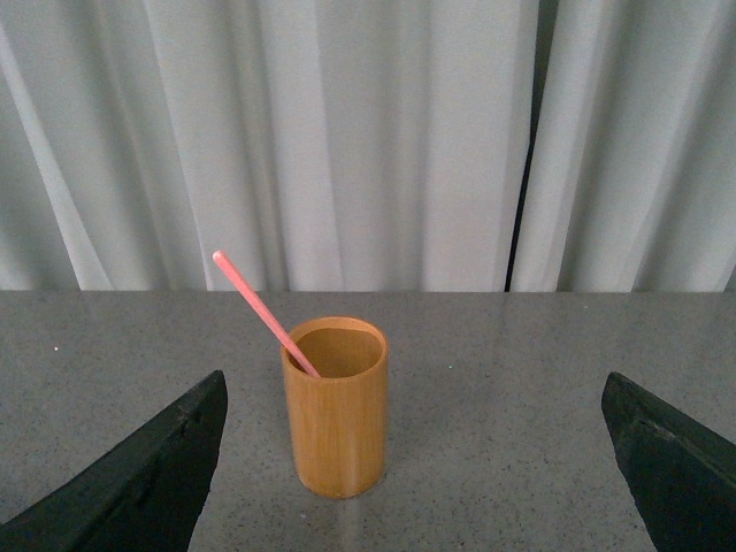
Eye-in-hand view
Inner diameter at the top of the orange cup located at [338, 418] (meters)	0.07
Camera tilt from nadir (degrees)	61
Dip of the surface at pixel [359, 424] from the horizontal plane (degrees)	90
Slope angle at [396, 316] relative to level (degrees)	0
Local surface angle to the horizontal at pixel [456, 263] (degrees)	86
